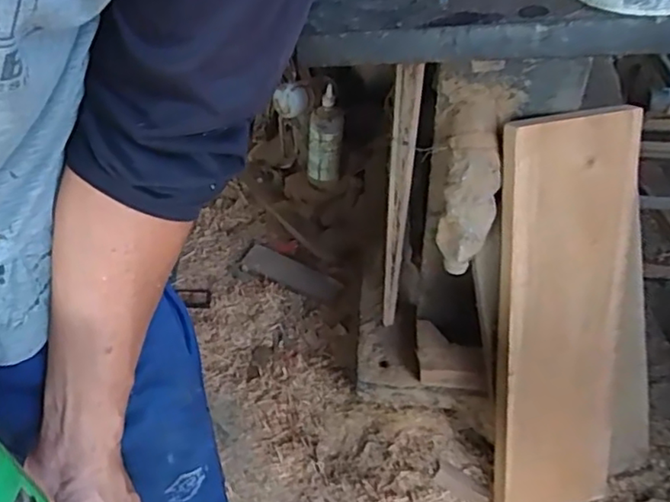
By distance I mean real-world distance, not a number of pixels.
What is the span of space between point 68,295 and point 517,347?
0.73 meters

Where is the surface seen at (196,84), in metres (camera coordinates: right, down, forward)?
(-0.071, -0.084, 0.292)

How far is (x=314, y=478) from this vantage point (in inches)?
44.64

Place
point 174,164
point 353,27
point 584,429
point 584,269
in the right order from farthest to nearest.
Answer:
point 584,429 → point 584,269 → point 353,27 → point 174,164

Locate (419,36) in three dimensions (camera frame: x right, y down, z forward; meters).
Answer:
(0.069, -0.193, 0.551)

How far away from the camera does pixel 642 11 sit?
55.6cm

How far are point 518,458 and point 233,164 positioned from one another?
2.714 ft

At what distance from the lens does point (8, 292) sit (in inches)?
14.68

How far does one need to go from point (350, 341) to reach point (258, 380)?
0.21 m

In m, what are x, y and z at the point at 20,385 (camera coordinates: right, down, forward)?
(-0.223, 0.095, 0.402)

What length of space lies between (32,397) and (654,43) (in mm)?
571

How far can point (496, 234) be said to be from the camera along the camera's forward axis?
93.5 cm

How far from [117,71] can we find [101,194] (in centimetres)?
8.1

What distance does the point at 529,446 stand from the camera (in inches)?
40.57

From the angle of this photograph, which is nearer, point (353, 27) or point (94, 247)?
point (94, 247)

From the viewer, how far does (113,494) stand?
399 millimetres

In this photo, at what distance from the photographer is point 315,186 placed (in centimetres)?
169.5

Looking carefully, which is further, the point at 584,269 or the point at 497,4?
the point at 584,269

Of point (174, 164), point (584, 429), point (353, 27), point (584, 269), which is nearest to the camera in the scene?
point (174, 164)

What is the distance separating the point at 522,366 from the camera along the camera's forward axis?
99.7 cm

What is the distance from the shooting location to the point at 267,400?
1.25 m
